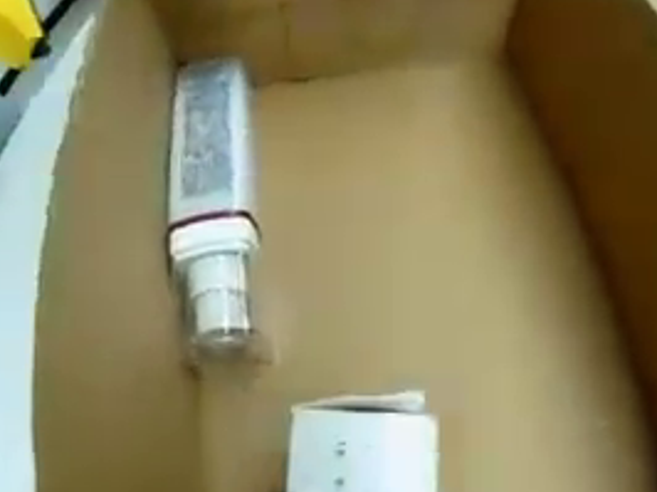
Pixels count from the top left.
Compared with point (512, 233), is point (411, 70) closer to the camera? no
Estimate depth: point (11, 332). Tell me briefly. Around 18.4 centimeters.
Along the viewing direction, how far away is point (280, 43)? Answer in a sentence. The depth is 20.8 centimeters.
